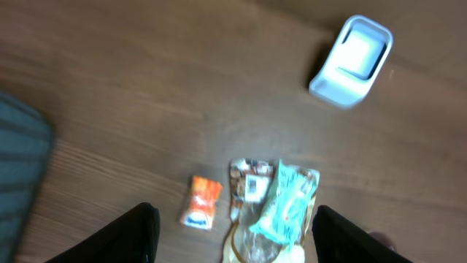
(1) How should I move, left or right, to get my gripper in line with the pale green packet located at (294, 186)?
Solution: Right.
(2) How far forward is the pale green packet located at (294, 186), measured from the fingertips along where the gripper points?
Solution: 22.5 cm.
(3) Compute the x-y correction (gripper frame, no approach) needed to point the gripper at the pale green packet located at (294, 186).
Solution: 9.5 cm to the right; 16.8 cm down.
